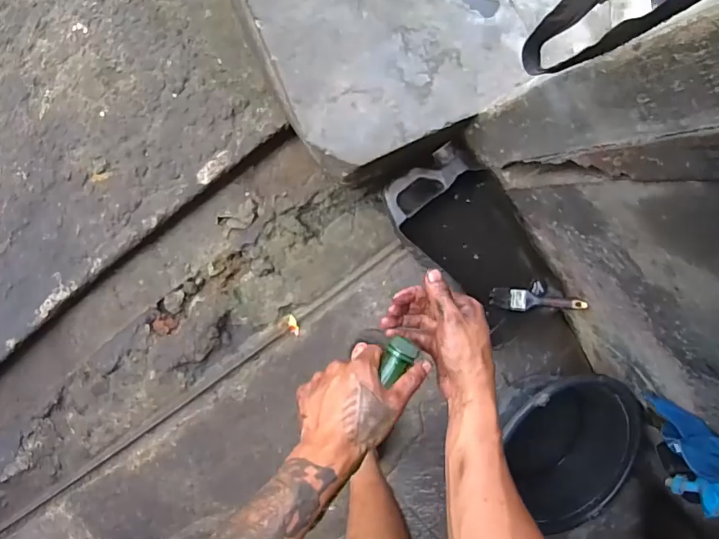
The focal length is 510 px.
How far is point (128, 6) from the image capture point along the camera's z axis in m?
0.806

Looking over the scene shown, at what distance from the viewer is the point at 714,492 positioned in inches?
19.86

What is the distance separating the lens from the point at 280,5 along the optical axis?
633 millimetres

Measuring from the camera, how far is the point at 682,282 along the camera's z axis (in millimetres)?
472

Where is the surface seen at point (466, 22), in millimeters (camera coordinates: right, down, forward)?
(163, -361, 668)

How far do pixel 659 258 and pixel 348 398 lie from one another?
0.368 meters

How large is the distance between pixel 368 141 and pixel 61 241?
2.014 ft

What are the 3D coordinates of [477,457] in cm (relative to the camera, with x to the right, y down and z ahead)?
(10.0, 15.7, 39.4)

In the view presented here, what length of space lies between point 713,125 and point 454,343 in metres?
0.286

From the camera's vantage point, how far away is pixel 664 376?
63.1cm

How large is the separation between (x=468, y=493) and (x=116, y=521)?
0.824 m

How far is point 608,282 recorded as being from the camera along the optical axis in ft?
2.134

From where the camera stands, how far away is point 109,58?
0.813m

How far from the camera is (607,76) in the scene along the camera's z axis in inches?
15.21

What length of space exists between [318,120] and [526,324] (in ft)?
1.675

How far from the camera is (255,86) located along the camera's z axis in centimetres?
83.8

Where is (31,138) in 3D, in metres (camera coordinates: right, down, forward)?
(-0.638, -0.253, 0.809)
